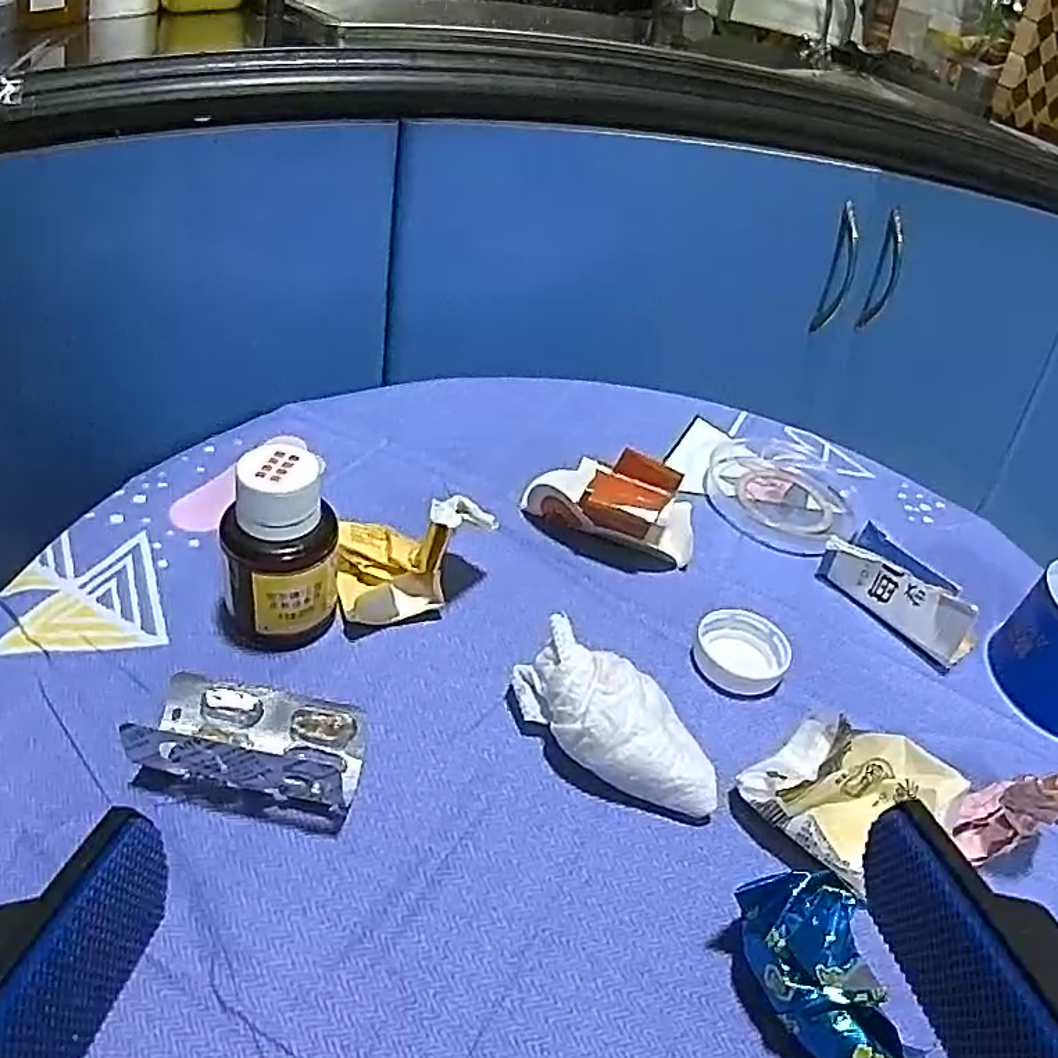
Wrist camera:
If a cloth is pulled across the picture starting from the left edge, which gets covered first: the blister pack or the white cap located at [742, 653]? Format: JSON -> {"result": "the blister pack"}
Counting pixel columns from the left edge, does the blue foil wrapper located at [815, 986] sit in a lower-numbered column than the blister pack? Format: JSON -> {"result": "no"}
Reading the picture like a line of English text, which of the brown bottle located at [276, 560] or the yellow-white wrapper located at [849, 785] would you reach last? Format: JSON -> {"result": "the yellow-white wrapper"}
If you numbered the white tissue wad and the brown bottle located at [276, 560] from left to right, which would get number 1: the brown bottle located at [276, 560] or the white tissue wad? Format: JSON -> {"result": "the brown bottle"}
If the wrist rolled 180 degrees so the camera is upside down, would the blue foil wrapper located at [815, 986] show up to the right or left of the pink wrapper located at [1017, 810]? Format: JSON -> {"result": "right"}
If you tore the picture into two strips with a vertical tear separating the white tissue wad from the pink wrapper located at [1017, 810], which strip would the white tissue wad be on, the left or right strip? Format: JSON -> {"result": "left"}
